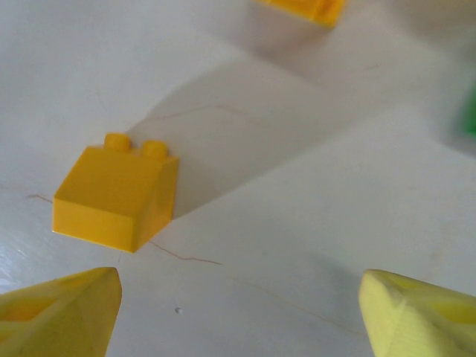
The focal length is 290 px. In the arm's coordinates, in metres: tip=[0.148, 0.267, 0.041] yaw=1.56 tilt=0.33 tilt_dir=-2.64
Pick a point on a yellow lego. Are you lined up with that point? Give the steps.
Yellow lego: at (113, 202)
Spot straight below the gripper: (251, 248)
Error right in the picture ≈ -0.044 m
Error up in the picture ≈ 0.024 m
Picture right, in the arm's axes = (cos(yaw), sin(yaw)) = (cos(1.56), sin(1.56)) = (0.011, 1.000)
Picture up, in the arm's axes = (-sin(yaw), cos(yaw)) = (-1.000, 0.011)
Move = error right × picture right + error up × picture up = -0.044 × (0.011, 1.000) + 0.024 × (-1.000, 0.011) = (-0.024, -0.044) m
Goal = tip + move = (0.148, 0.267) + (-0.024, -0.044) = (0.124, 0.223) m
Distance to move = √((-0.024)² + (-0.044)²) = 0.050 m
Lined up (within 0.02 m)? 0.050 ≥ 0.02, so no
